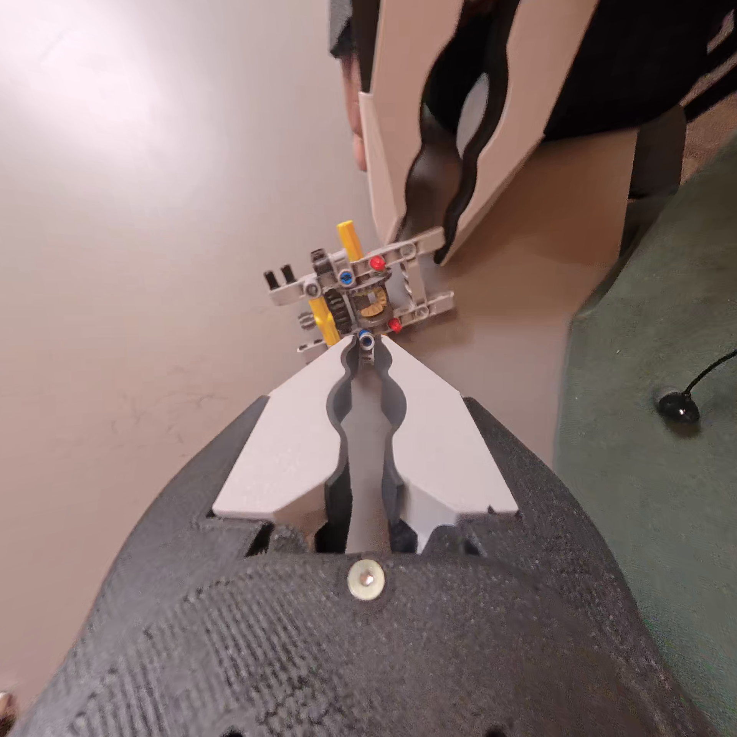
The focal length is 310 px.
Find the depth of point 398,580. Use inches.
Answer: Point 398,580 sits about 2.0 inches away.
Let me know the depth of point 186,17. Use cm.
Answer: About 16.1 centimeters from the camera.
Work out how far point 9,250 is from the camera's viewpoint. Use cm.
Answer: Depth: 15.0 centimeters.
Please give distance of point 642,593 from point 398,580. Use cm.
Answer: Straight line: 16.8 centimeters.
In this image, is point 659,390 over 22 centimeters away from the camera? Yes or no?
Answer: No.
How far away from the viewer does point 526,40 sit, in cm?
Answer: It's roughly 10.3 centimeters from the lens.
